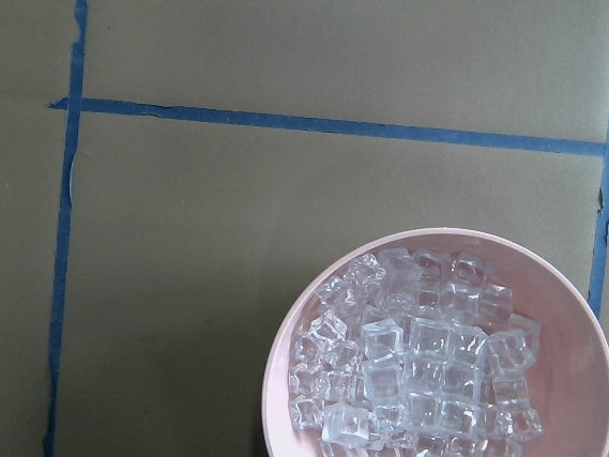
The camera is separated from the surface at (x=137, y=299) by 37.4 cm.
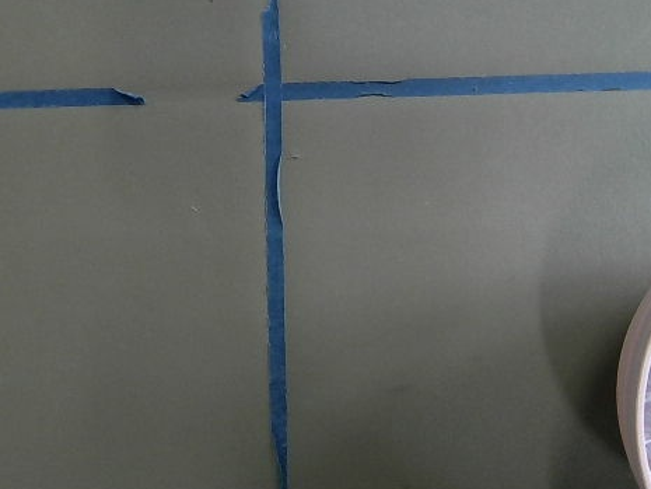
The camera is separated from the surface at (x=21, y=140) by 38.0 cm.
